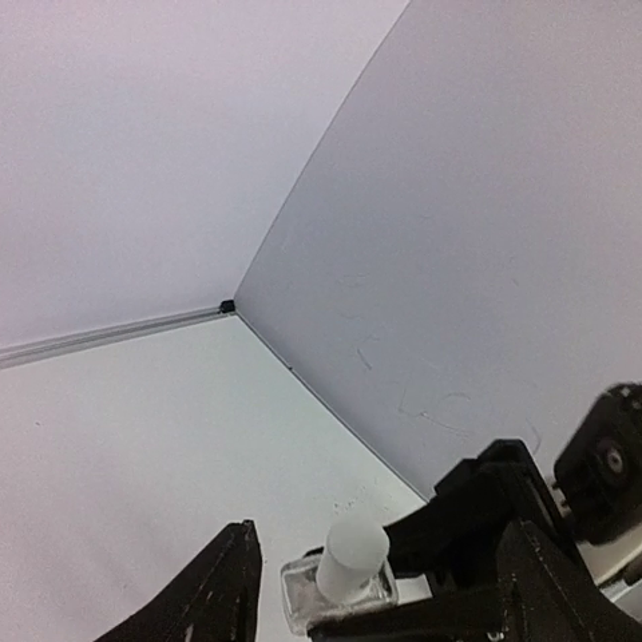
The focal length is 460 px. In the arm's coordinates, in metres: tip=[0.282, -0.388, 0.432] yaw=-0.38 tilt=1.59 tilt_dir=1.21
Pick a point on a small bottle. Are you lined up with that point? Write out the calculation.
Small bottle: pixel (339, 582)
Going straight down, the gripper lands at: (354, 572)
Gap right in the image: about 0.002 m
Gap up in the image: about 0.004 m
Image right, in the arm's axes = (cos(yaw), sin(yaw)) = (cos(-0.38), sin(-0.38)) = (0.929, -0.371)
Image up, in the arm's axes = (-sin(yaw), cos(yaw)) = (0.371, 0.929)
Move = gap right * image right + gap up * image up = 0.002 * (0.929, -0.371) + 0.004 * (0.371, 0.929) = (0.003, 0.003) m
Goal = tip + move = (0.282, -0.388) + (0.003, 0.003) = (0.285, -0.385) m
Distance to move = sqrt(0.003^2 + 0.003^2) = 0.004 m
Lined up (within 0.02 m)? 0.004 < 0.02, so yes
